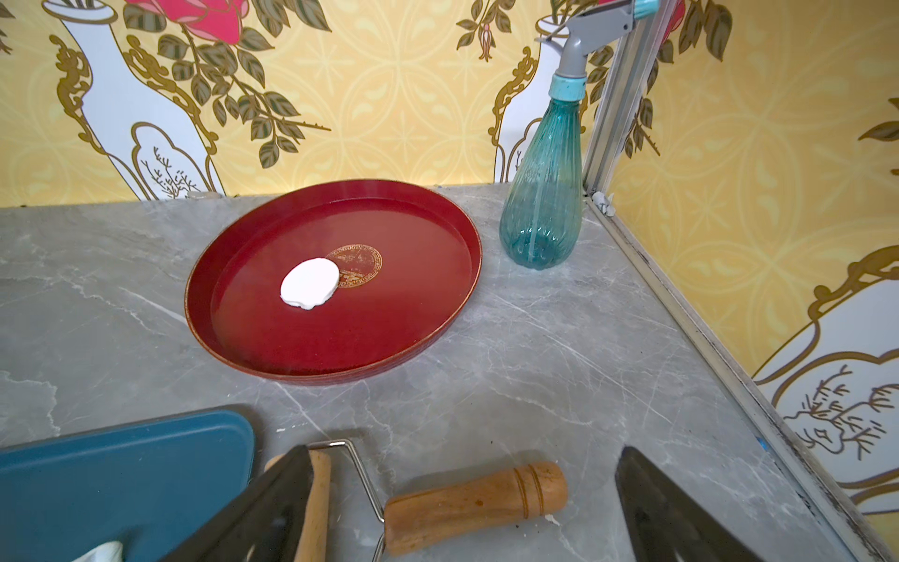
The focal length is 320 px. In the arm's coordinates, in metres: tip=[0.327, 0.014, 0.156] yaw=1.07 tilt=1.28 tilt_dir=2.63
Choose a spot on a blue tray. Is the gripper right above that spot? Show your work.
Blue tray: pixel (132, 484)
Going straight down, the gripper lands at: (451, 555)
Offset right in the picture: about -0.218 m
Offset up in the picture: about 0.032 m
Picture right, in the arm's axes = (cos(yaw), sin(yaw)) = (cos(1.07), sin(1.07)) = (0.480, 0.877)
Picture up, in the arm's axes = (-sin(yaw), cos(yaw)) = (-0.877, 0.480)
Move = offset right * picture right + offset up * picture up = -0.218 * (0.480, 0.877) + 0.032 * (-0.877, 0.480) = (-0.133, -0.176) m
Target = tip + move = (0.327, 0.014) + (-0.133, -0.176) = (0.194, -0.162) m
Distance to move = sqrt((-0.133)^2 + (-0.176)^2) = 0.221 m
Lined up (within 0.02 m)? 0.221 >= 0.02, so no
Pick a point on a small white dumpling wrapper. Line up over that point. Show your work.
Small white dumpling wrapper: pixel (310, 282)
Going straight down, the gripper lands at: (451, 555)
Offset right in the picture: about -0.157 m
Offset up in the picture: about 0.212 m
Picture right, in the arm's axes = (cos(yaw), sin(yaw)) = (cos(1.07), sin(1.07)) = (0.480, 0.877)
Picture up, in the arm's axes = (-sin(yaw), cos(yaw)) = (-0.877, 0.480)
Move = offset right * picture right + offset up * picture up = -0.157 * (0.480, 0.877) + 0.212 * (-0.877, 0.480) = (-0.261, -0.036) m
Target = tip + move = (0.327, 0.014) + (-0.261, -0.036) = (0.066, -0.022) m
Distance to move = sqrt((-0.261)^2 + (-0.036)^2) = 0.263 m
Lined up to begin with (within 0.02 m)? 0.263 >= 0.02, so no
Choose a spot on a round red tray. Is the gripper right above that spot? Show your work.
Round red tray: pixel (398, 237)
Going straight down, the gripper lands at: (451, 555)
Offset right in the picture: about -0.076 m
Offset up in the picture: about 0.298 m
Picture right, in the arm's axes = (cos(yaw), sin(yaw)) = (cos(1.07), sin(1.07)) = (0.480, 0.877)
Picture up, in the arm's axes = (-sin(yaw), cos(yaw)) = (-0.877, 0.480)
Move = offset right * picture right + offset up * picture up = -0.076 * (0.480, 0.877) + 0.298 * (-0.877, 0.480) = (-0.298, 0.076) m
Target = tip + move = (0.327, 0.014) + (-0.298, 0.076) = (0.029, 0.090) m
Distance to move = sqrt((-0.298)^2 + 0.076^2) = 0.308 m
Lined up (within 0.02 m)? 0.308 >= 0.02, so no
